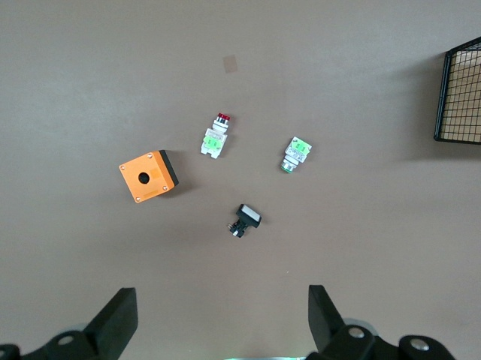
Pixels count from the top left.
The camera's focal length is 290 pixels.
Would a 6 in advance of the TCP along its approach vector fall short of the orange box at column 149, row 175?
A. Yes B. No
A. Yes
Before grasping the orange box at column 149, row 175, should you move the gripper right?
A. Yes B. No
B. No
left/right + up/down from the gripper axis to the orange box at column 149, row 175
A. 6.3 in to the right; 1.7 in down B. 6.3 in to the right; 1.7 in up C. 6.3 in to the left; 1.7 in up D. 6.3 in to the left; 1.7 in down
C. 6.3 in to the left; 1.7 in up
